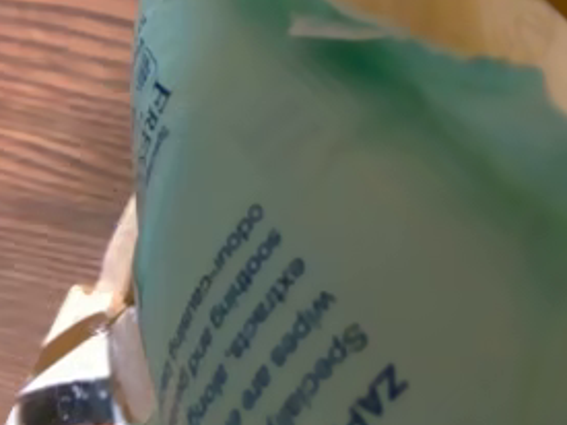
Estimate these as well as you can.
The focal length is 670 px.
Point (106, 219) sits 21.2 cm from the camera.
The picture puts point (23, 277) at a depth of 22.5 cm.
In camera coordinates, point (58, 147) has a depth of 20.6 cm.
